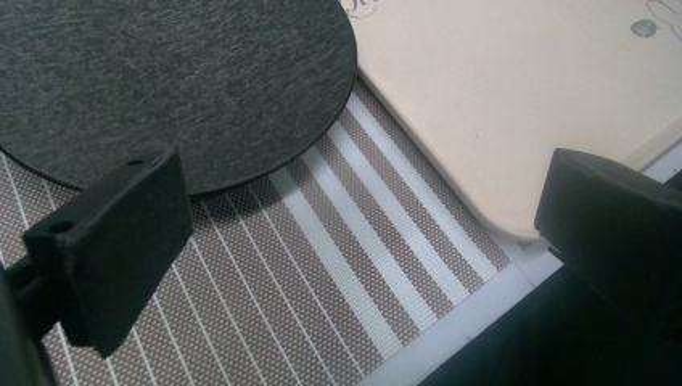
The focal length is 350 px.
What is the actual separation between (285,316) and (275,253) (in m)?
0.03

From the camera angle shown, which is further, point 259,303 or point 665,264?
point 259,303

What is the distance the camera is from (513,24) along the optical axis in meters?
0.28

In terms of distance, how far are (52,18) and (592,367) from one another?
357mm

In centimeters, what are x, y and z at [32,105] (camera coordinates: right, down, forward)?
(-16.0, -4.6, 18.0)

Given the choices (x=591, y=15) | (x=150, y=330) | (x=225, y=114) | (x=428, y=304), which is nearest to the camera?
(x=150, y=330)

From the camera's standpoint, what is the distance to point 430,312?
0.17 metres

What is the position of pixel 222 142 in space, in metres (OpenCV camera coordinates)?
(-0.063, -0.027, 0.187)

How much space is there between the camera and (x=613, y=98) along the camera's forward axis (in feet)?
0.84

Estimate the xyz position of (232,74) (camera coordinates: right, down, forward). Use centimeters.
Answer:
(-6.6, -7.2, 21.1)

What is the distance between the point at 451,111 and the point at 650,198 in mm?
178

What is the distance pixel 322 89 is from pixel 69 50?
0.488 ft

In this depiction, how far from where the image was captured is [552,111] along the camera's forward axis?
243 mm

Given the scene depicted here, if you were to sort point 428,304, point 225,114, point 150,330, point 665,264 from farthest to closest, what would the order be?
1. point 225,114
2. point 428,304
3. point 150,330
4. point 665,264

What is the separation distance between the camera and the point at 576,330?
180mm

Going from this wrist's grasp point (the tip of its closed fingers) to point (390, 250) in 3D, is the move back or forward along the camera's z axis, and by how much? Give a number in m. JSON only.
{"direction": "forward", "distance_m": 0.079}

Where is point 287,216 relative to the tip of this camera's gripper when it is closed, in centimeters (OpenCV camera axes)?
(-3.4, 1.7, 8.0)

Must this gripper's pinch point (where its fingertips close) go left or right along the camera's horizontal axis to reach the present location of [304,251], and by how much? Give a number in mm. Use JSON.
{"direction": "left", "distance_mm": 23}

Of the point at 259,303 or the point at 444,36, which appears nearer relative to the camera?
the point at 259,303

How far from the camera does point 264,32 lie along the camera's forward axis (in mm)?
227

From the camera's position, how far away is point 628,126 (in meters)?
0.25

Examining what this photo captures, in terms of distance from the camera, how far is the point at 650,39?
0.970 ft

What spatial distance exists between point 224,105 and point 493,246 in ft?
0.57

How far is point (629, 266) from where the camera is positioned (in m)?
0.07

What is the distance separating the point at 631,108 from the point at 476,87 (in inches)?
4.70

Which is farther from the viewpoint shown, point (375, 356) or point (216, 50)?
point (216, 50)

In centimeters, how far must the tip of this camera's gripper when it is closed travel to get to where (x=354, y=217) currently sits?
8.6
